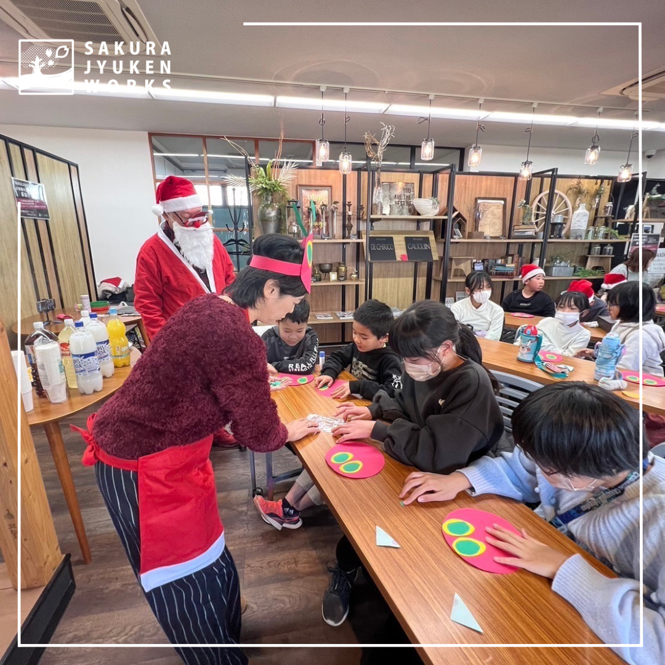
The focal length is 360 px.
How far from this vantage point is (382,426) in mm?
1250

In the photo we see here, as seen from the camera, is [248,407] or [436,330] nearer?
[248,407]

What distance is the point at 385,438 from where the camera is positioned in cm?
122

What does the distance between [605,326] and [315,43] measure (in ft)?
11.7

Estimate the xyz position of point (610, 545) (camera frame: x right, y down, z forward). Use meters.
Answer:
(0.60, 0.46, 0.78)

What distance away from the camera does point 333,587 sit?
1.44 metres

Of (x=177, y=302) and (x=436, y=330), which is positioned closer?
(x=436, y=330)

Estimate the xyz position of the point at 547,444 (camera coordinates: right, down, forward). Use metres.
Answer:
(0.45, 0.23, 0.75)

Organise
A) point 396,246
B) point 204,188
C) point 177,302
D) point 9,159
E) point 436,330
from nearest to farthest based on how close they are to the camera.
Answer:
point 436,330, point 177,302, point 9,159, point 396,246, point 204,188

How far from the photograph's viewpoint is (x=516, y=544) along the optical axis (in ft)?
2.67

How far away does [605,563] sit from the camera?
80 cm

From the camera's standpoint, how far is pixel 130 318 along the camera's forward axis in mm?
3193

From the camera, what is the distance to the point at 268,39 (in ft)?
8.42

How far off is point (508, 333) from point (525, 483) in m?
2.85

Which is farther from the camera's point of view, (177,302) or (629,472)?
(177,302)

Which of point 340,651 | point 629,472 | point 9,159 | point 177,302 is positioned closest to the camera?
point 629,472

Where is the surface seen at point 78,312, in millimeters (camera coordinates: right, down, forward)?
(-2390, -188, 3395)

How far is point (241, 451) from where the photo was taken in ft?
8.39

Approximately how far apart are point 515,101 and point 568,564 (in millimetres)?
4477

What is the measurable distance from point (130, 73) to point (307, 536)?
3940 mm

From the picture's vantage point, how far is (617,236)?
523 centimetres

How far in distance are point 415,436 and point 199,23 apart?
2918 mm

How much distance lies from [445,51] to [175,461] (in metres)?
3.31
